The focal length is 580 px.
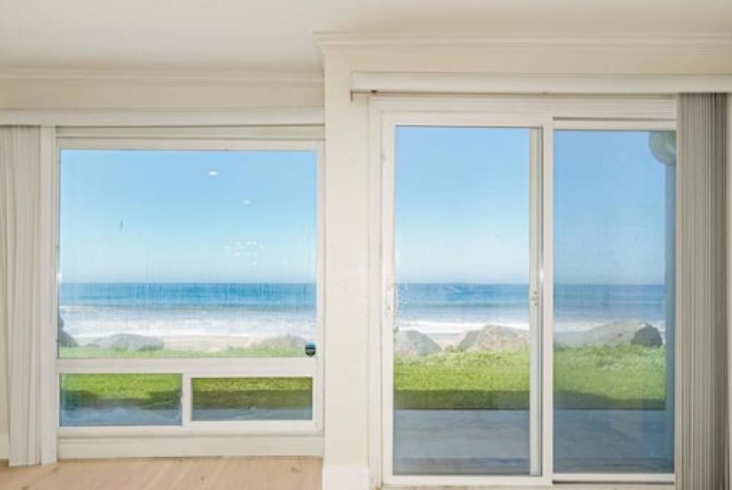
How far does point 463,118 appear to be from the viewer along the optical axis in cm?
341

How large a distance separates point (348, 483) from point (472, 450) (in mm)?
753

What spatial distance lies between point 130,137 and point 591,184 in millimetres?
3045

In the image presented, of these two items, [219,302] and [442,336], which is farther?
[219,302]

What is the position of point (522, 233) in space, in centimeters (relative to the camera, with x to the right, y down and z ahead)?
(92, -7, 344)

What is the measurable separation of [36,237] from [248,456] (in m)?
2.05

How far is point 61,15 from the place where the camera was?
304cm

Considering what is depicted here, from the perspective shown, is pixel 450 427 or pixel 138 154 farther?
pixel 138 154

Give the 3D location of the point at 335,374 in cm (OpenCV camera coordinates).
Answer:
(-18, 75, 334)

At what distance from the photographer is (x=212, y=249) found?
4076mm

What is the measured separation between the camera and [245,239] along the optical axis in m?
4.08

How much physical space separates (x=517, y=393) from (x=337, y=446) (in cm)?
110

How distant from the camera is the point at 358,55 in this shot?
11.1 ft

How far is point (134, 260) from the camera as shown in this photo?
405 cm

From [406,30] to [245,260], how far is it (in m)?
1.87

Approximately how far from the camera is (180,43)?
3.45 m

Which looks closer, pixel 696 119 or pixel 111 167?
pixel 696 119

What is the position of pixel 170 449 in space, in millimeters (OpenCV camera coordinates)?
(-1347, 1406, 3928)

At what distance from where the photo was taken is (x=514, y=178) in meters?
3.45

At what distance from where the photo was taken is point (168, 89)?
3.98 metres

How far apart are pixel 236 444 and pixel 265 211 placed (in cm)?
163
